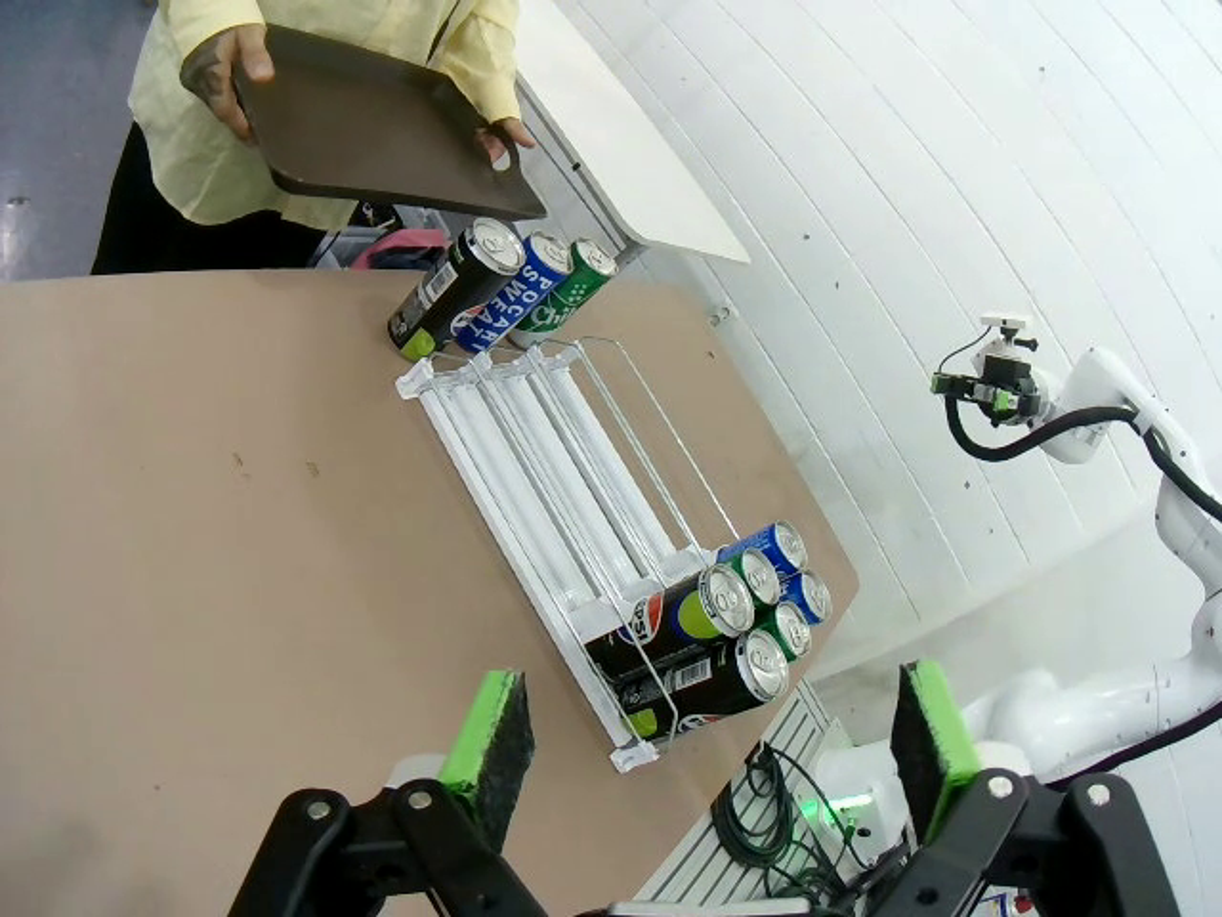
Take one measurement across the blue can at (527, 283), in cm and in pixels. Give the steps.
Physical size ≈ 12.9 cm
Opposite edges: (476, 353), (559, 241)
Size in pixels = √((559 − 476)² + (353 − 241)²) = 139 px
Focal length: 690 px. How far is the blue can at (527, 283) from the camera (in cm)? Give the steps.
Depth = focal length × physical size ÷ size in pixels = 690 × 12.9 ÷ 139 = 64.0 cm
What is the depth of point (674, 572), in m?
0.708
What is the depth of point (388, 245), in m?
1.783
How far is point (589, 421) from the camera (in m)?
0.730
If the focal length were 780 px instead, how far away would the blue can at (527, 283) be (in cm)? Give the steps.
Depth = focal length × physical size ÷ size in pixels = 780 × 12.9 ÷ 139 = 72.4 cm
